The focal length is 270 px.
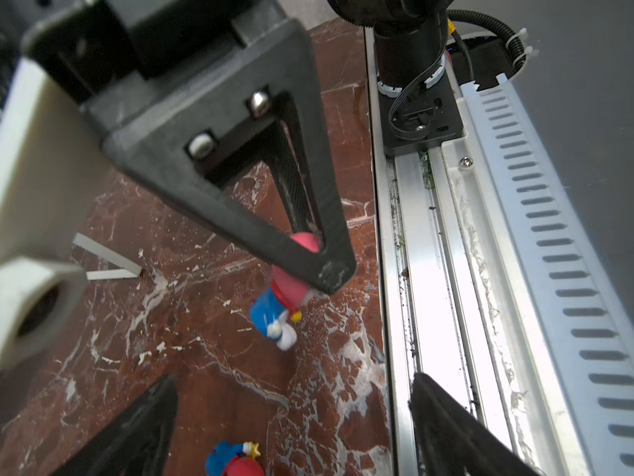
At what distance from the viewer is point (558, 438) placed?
0.492ft

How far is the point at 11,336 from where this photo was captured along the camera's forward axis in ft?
0.235

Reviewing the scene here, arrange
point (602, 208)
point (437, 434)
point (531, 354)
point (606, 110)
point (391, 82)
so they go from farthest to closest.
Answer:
point (391, 82)
point (606, 110)
point (602, 208)
point (531, 354)
point (437, 434)

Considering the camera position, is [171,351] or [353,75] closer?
[171,351]

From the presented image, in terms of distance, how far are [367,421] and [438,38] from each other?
31.0cm

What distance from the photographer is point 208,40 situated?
0.072m

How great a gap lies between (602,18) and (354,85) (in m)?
0.233

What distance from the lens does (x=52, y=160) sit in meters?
0.075

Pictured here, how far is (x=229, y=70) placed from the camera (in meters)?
0.071

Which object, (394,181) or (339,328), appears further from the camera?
(394,181)

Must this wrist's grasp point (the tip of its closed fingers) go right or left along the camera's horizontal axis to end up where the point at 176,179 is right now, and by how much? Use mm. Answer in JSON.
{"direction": "left", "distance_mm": 29}

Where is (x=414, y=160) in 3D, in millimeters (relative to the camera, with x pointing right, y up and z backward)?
(93, 70, -268)

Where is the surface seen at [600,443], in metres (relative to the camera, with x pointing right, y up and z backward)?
(0.139, -0.095, -0.146)

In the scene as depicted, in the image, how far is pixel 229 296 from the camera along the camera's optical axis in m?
0.262

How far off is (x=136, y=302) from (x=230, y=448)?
0.675 ft

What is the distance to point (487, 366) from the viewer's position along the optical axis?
17.4 centimetres

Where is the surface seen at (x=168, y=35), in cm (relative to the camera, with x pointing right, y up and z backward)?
(-3.5, 4.5, -6.0)

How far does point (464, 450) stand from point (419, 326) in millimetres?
134

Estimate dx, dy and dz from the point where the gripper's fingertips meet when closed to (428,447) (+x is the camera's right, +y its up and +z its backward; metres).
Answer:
(0.043, -0.010, 0.008)

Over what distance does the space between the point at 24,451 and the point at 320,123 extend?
42.7 cm

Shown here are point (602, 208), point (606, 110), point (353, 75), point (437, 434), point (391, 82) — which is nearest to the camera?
point (437, 434)

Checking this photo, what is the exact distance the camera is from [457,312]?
19.5 centimetres

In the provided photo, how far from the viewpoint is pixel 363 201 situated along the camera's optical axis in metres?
0.265

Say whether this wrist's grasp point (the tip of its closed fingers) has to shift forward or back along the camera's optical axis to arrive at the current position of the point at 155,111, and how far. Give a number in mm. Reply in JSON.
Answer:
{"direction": "back", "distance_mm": 29}

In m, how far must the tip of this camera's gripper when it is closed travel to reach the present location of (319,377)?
0.118

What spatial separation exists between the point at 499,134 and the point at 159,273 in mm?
380

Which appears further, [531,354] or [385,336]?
[385,336]
